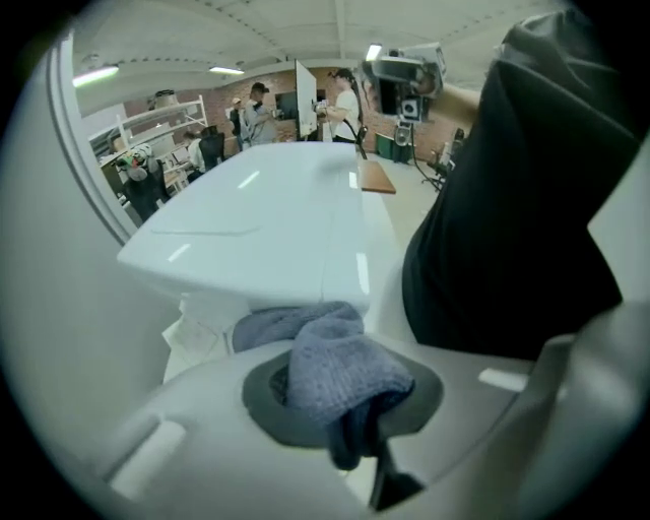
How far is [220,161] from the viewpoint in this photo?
1.76 metres

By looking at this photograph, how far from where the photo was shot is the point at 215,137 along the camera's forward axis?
148.2 centimetres

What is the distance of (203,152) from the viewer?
1.46 m

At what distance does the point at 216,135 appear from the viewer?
1.48 meters

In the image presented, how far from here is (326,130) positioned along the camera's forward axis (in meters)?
2.95
